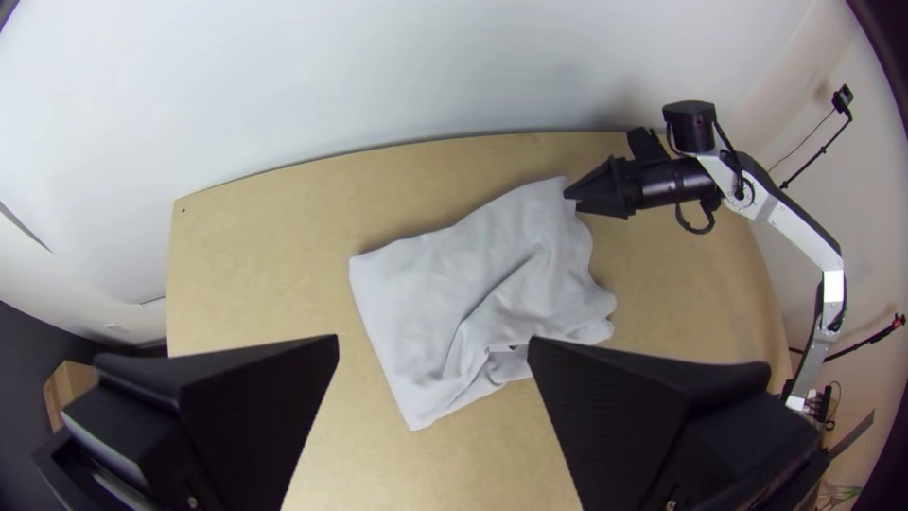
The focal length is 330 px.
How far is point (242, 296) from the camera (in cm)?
36.2
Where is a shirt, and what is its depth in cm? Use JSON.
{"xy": [473, 283], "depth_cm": 36.4}
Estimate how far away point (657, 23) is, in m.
0.333
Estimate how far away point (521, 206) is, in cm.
39.8
